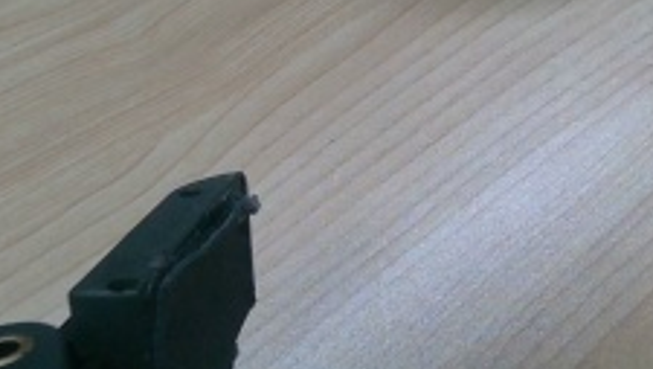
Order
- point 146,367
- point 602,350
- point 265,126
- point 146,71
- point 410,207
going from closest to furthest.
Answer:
1. point 146,367
2. point 602,350
3. point 410,207
4. point 265,126
5. point 146,71

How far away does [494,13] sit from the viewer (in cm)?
18.9

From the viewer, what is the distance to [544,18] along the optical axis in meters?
0.184

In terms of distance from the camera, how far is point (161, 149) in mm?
185

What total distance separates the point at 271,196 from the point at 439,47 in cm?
6.8

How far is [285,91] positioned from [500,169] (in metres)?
0.068

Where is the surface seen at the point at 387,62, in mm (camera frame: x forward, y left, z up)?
(187, -19, 36)

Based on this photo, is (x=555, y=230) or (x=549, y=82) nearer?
(x=555, y=230)

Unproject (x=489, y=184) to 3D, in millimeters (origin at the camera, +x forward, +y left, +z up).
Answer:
(155, -41, 0)

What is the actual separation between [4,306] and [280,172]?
0.075 m

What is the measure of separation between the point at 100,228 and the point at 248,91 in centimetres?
5.6

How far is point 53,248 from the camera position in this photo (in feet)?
0.565

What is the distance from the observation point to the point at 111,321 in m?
0.072

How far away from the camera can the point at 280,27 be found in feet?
0.673

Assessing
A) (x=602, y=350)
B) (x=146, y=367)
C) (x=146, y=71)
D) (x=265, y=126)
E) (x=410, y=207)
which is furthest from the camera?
(x=146, y=71)

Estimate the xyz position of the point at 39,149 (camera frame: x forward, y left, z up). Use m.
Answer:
(0.194, 0.083, 0.010)

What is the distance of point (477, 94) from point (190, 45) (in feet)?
0.311

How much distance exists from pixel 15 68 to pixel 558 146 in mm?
175

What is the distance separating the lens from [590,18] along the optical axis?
180 mm

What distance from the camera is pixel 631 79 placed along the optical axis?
6.46 inches

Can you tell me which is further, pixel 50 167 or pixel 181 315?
pixel 50 167

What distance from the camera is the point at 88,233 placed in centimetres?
17.2

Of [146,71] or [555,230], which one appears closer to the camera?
[555,230]
